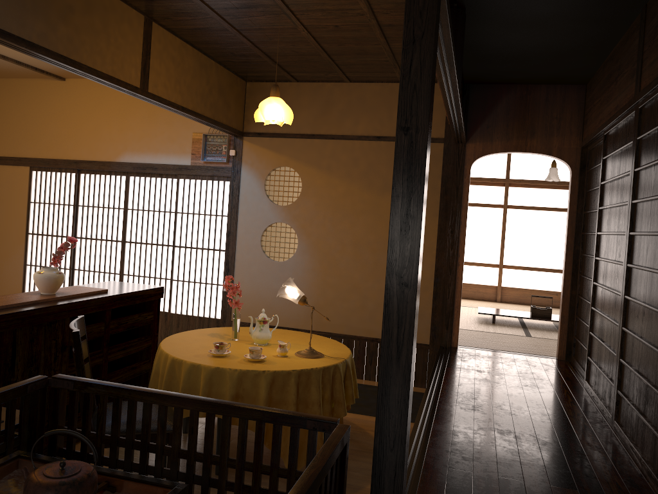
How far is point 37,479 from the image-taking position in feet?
5.19

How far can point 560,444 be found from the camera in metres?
3.17

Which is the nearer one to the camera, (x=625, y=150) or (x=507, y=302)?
(x=625, y=150)

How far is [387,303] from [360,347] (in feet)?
13.4

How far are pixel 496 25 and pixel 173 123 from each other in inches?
150

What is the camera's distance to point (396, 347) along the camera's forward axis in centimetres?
185

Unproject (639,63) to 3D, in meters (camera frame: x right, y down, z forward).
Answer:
(1.89, -1.02, 3.46)

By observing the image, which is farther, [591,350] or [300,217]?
[300,217]

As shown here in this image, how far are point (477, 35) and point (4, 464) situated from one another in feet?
12.6

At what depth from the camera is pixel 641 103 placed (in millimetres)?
3383

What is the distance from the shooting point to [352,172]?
231 inches

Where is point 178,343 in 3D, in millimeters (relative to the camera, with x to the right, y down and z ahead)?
(-1023, 764, 3869)

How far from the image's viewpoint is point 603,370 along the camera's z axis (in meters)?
3.93

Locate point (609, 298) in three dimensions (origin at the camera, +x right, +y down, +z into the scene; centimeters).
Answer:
(193, 47, 391)

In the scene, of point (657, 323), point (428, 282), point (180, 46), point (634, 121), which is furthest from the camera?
point (428, 282)

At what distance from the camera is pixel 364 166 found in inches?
230

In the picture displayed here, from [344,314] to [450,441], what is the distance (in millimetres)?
2843

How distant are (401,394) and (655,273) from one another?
186 cm

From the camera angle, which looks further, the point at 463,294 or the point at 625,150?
the point at 463,294

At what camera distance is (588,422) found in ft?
11.7

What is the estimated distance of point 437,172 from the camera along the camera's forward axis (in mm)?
5651

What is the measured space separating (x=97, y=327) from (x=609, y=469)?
3.19m

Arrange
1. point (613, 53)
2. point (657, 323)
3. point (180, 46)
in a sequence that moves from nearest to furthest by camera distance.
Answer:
point (657, 323)
point (613, 53)
point (180, 46)
